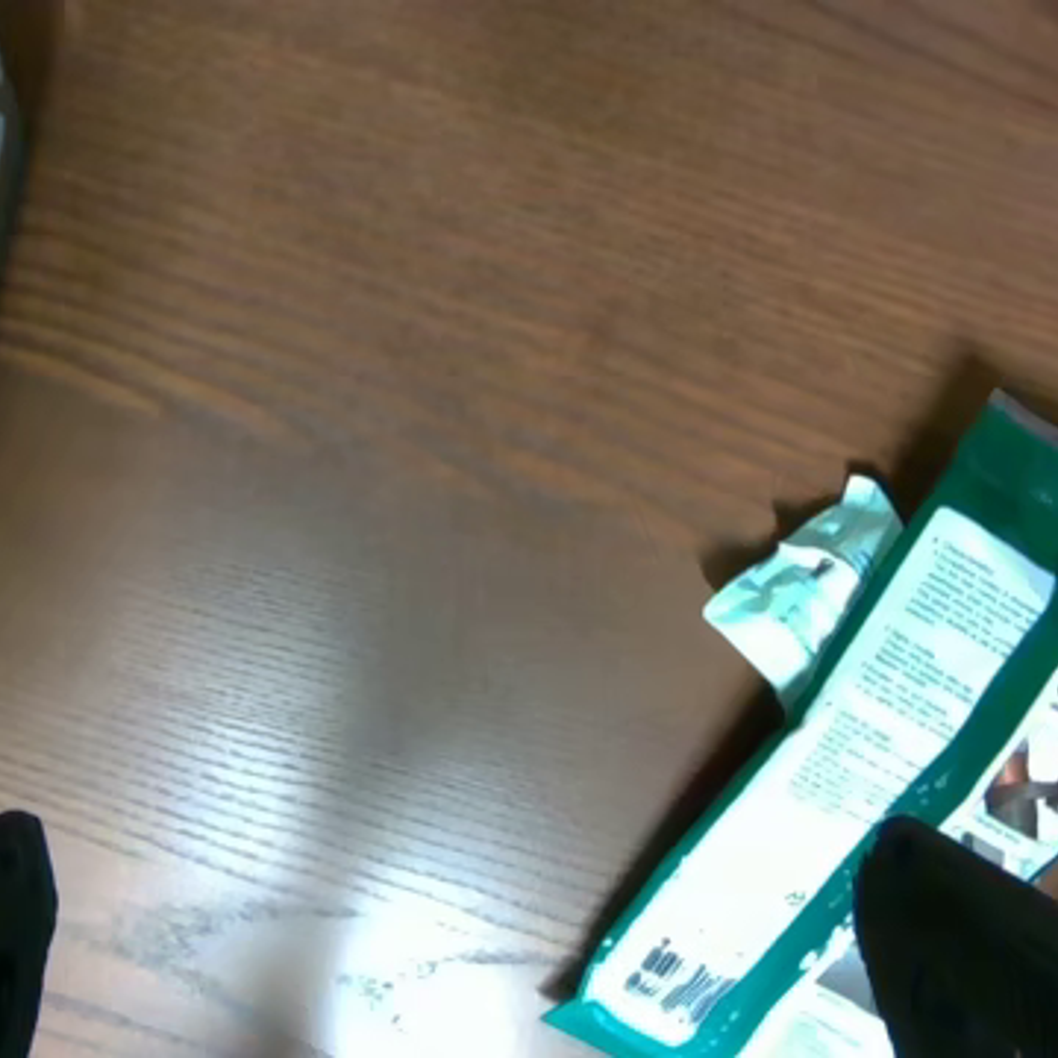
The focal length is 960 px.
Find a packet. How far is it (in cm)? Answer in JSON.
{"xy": [777, 612], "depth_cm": 35.9}
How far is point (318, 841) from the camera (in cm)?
39.6
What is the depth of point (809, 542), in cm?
36.2
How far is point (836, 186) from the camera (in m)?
0.359
